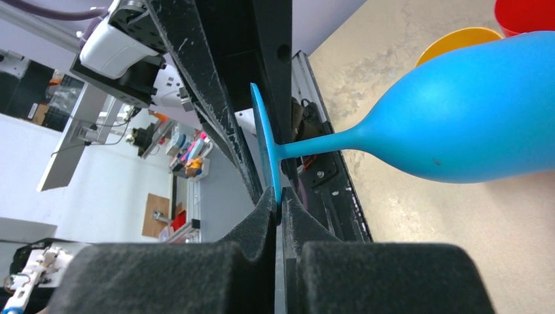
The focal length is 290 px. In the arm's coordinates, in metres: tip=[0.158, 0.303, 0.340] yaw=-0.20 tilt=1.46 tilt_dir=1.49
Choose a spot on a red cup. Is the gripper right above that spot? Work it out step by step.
Red cup: at (523, 16)
Spot straight below the gripper: (471, 263)
Offset right in the image ≈ 0.139 m
Offset up in the image ≈ 0.189 m
Image right, in the arm's axes = (cos(yaw), sin(yaw)) = (cos(-0.20), sin(-0.20)) = (0.980, -0.199)
Image up, in the arm's axes = (-sin(yaw), cos(yaw)) = (0.199, 0.980)
Move = offset right × image right + offset up × image up = 0.139 × (0.980, -0.199) + 0.189 × (0.199, 0.980) = (0.174, 0.158) m
Goal = tip + move = (0.158, 0.303) + (0.174, 0.158) = (0.332, 0.461) m
Distance to move = √(0.174² + 0.158²) = 0.235 m
Lined up (within 0.02 m)? 0.235 ≥ 0.02, so no
